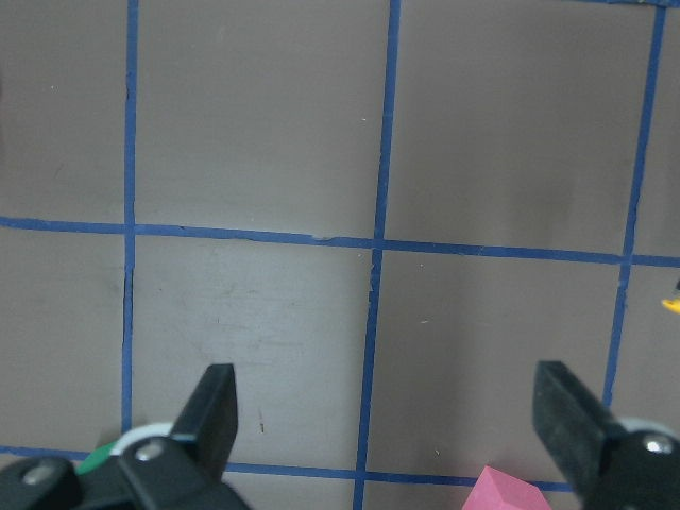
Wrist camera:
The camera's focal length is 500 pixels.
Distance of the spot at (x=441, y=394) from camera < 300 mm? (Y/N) N
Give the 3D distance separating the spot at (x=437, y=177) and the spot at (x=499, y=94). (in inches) 3.8 in
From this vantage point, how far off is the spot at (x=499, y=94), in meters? 0.459 m
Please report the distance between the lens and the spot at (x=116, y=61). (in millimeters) 459 mm
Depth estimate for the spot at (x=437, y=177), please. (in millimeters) 469 mm
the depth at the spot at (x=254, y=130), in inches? 18.3 in
